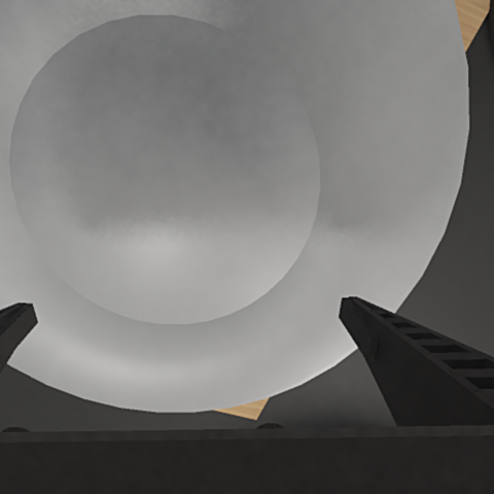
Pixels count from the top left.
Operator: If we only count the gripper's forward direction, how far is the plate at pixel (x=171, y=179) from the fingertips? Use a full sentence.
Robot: Looking down the gripper's axis, the fingertips are behind the plate by 4.5 cm.
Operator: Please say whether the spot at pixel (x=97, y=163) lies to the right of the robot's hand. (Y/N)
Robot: N
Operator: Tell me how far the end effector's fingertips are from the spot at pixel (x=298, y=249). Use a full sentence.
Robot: Measured at the fingertips, my distance to the spot at pixel (x=298, y=249) is 6.9 cm.
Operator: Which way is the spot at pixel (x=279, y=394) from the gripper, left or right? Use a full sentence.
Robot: To line up with the spot at pixel (x=279, y=394), the gripper must shift right.
